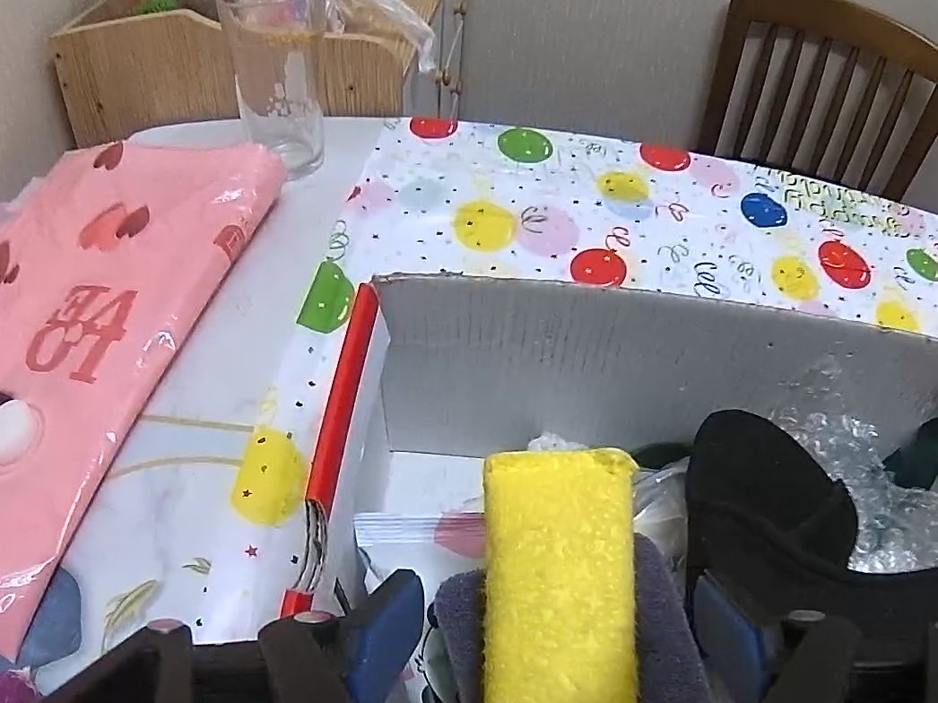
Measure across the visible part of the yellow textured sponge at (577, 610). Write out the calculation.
Real span ≈ 3.9 cm
Opposite edges: (485, 614), (634, 609)
Span in pixels = √((634 - 485)² + (614 - 609)²) = 149 px
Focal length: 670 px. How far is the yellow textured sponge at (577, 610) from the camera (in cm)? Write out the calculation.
Distance from the camera = focal length · real span / span in pixels = 670 · 3.9 / 149 = 17.5 cm
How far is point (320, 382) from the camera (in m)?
0.330
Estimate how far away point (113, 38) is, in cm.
40.3
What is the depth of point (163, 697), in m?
0.067
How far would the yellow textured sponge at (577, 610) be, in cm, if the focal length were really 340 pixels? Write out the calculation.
Distance from the camera = focal length · real span / span in pixels = 340 · 3.9 / 149 = 8.9 cm
